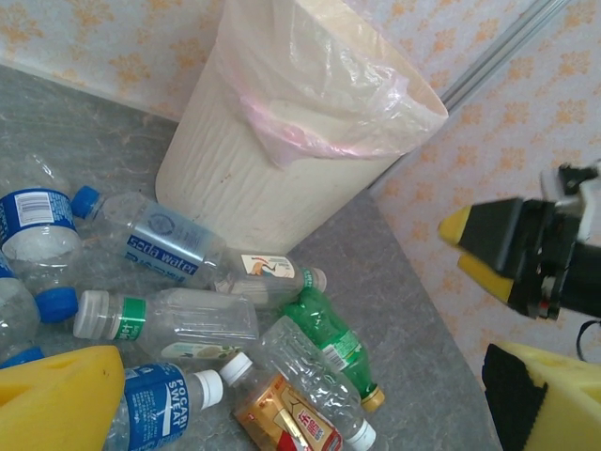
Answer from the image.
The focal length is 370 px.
### Which way, left or right, should the view swing so the shot moves off the blue-labelled bottle at (134, 227) and onto the green bottle at (312, 312)?
right

### Using screen coordinates where y increases downward, is the dy needed to move a cursor from the green bottle at (312, 312) to the blue-labelled bottle at (134, 227) negative or positive?
negative

### Asked to hand over the right-hand one of the two as seen in the picture, which would you give, the blue-labelled bottle at (134, 227) or the green bottle at (312, 312)?
the green bottle

